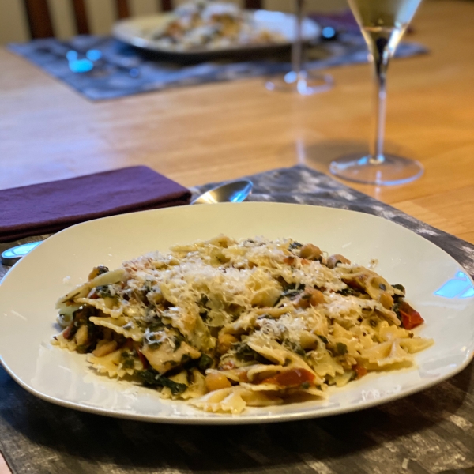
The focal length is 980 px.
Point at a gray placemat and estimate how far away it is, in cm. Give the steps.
Position in the image: (172, 68)
Edge pixels: (14, 52), (425, 52)
Apparent size = 425 − 14 = 411 px
Actual size ≈ 47.5 cm
Depth = focal length × actual size / apparent size = 980 × 47.5 / 411 = 113.3 cm
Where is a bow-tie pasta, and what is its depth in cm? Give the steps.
Position in the image: (239, 324)
Edge pixels: (59, 321), (419, 324)
Apparent size = √((419 − 59)² + (324 − 321)²) = 360 px
Actual size ≈ 20.2 cm
Depth = focal length × actual size / apparent size = 980 × 20.2 / 360 = 55.0 cm
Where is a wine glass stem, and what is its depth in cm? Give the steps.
Position in the image: (379, 102)
Edge pixels: (378, 162), (381, 45)
Apparent size = √((381 − 378)² + (162 − 45)²) = 117 px
Actual size ≈ 9.5 cm
Depth = focal length × actual size / apparent size = 980 × 9.5 / 117 = 79.6 cm
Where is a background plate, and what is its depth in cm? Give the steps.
Position in the image: (259, 18)
Edge pixels: (114, 34), (319, 29)
Apparent size = √((319 − 114)² + (34 − 29)²) = 205 px
Actual size ≈ 26.0 cm
Depth = focal length × actual size / apparent size = 980 × 26.0 / 205 = 124.3 cm
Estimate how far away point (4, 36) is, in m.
1.67
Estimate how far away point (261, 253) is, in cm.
58.3
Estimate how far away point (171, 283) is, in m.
0.56
